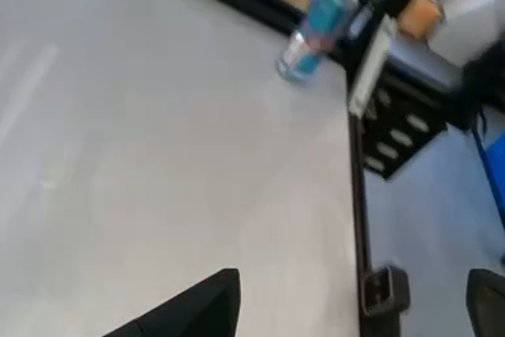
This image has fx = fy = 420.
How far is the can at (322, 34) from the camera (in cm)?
53.8
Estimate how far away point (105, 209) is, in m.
0.359
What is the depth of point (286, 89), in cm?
58.7
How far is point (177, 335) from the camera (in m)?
0.071
